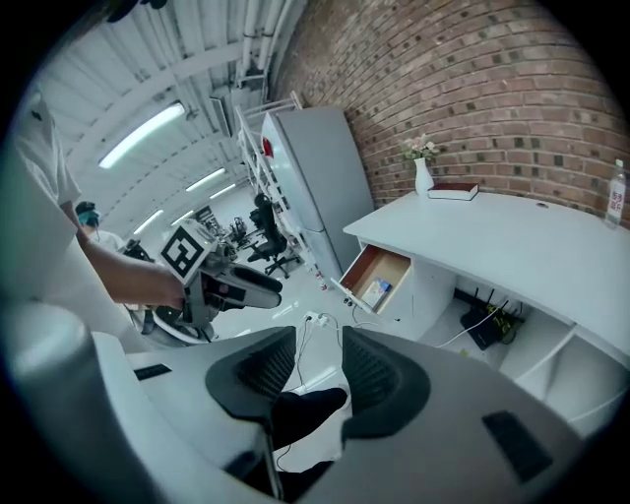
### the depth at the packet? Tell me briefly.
0.68 metres or so.

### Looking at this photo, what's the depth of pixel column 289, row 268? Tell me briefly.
Looks like 2.62 metres.

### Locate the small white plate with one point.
This image doesn't seem to have a small white plate in it.

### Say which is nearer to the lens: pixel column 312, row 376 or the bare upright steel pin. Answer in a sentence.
I can't answer that: there isn't a bare upright steel pin in the photo.

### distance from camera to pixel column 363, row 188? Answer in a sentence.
Its depth is about 1.23 metres.

